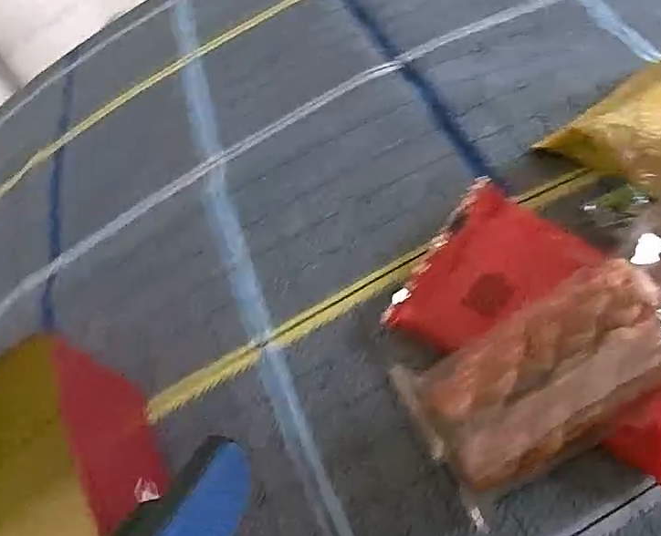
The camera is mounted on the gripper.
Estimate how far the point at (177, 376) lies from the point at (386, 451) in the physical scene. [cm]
9.1 cm.
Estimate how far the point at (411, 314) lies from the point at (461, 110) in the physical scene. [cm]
10.2 cm.
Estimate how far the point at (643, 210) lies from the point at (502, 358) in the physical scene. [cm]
6.8 cm.
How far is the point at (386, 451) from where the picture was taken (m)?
0.171 m.
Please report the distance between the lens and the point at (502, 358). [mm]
142 mm.
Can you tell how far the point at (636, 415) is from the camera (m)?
0.136 m.
